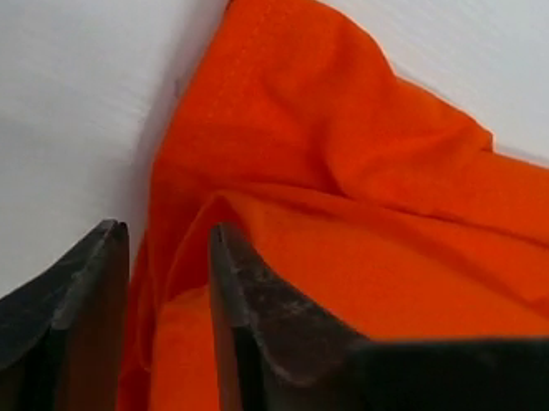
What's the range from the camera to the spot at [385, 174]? Roughly 245 millimetres.
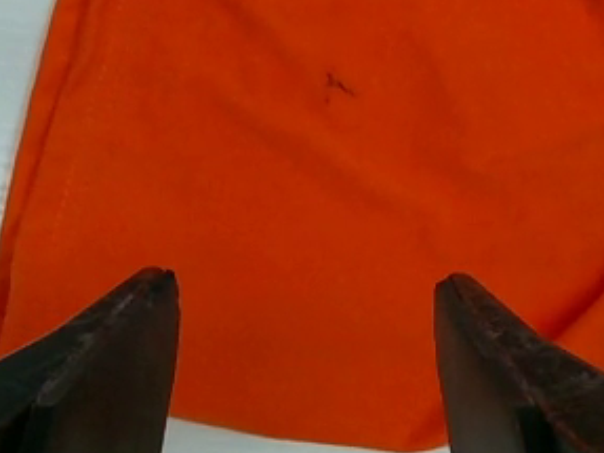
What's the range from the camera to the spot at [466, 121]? Roughly 332 millimetres.
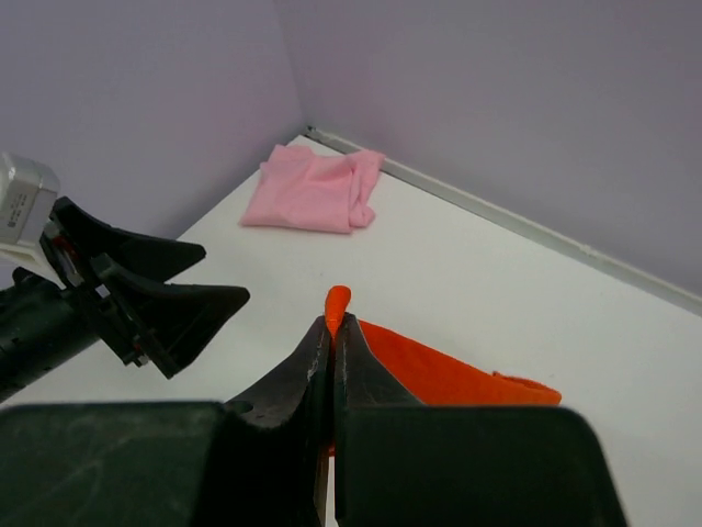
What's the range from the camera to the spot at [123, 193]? Roughly 697 millimetres.
